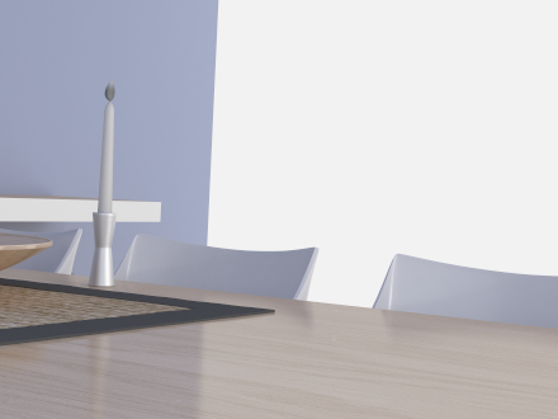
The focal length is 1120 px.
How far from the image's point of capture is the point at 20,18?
356 centimetres

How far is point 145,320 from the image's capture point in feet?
4.63

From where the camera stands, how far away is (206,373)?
1.06 metres

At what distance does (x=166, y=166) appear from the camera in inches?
166

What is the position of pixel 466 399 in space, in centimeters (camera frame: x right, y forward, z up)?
(16, 99, -17)

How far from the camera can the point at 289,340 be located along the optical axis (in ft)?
4.33

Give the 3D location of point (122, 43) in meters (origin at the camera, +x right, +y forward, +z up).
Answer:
(-0.56, 3.98, 0.59)

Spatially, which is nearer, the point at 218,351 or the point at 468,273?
the point at 218,351

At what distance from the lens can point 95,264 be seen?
188 cm

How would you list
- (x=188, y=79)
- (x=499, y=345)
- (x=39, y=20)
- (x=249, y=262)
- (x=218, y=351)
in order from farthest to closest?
1. (x=188, y=79)
2. (x=39, y=20)
3. (x=249, y=262)
4. (x=499, y=345)
5. (x=218, y=351)

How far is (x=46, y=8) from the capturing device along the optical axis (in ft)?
12.0

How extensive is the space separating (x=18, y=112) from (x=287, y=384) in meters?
2.72

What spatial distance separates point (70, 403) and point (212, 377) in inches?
7.3

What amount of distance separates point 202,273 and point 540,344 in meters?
0.99

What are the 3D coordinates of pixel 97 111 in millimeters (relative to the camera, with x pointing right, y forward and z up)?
(-630, 3881, 340)

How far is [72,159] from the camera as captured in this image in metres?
3.79

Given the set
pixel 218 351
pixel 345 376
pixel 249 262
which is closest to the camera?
pixel 345 376

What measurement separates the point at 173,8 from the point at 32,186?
0.97 metres

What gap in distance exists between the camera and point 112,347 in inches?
47.1

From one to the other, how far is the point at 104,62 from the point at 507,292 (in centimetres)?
230

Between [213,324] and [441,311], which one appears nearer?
[213,324]

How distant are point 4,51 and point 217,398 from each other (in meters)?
2.77

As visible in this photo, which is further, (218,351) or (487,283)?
(487,283)
